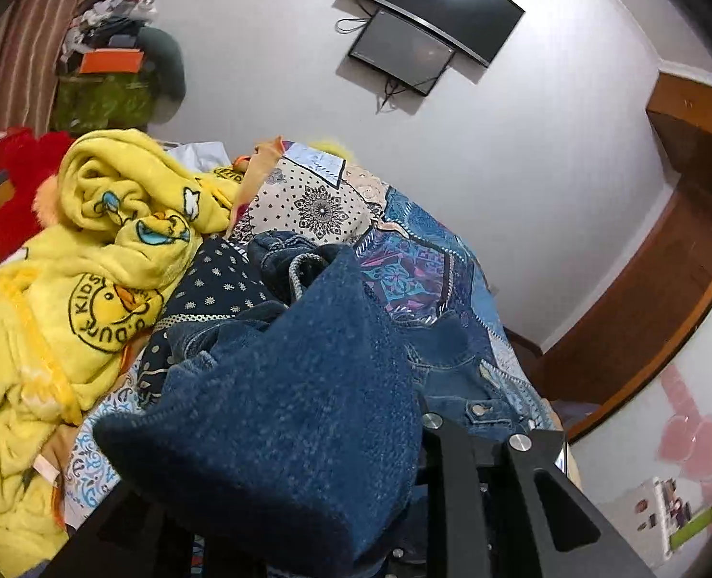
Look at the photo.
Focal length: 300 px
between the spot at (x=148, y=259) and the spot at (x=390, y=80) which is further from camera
spot at (x=390, y=80)
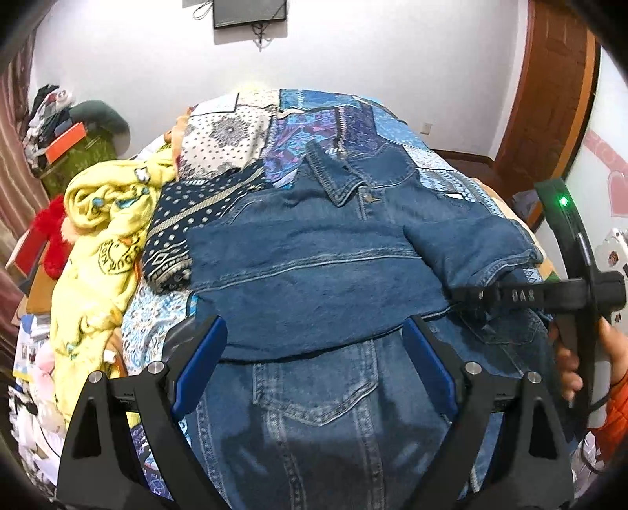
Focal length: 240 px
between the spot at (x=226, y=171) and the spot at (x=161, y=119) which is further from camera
spot at (x=161, y=119)
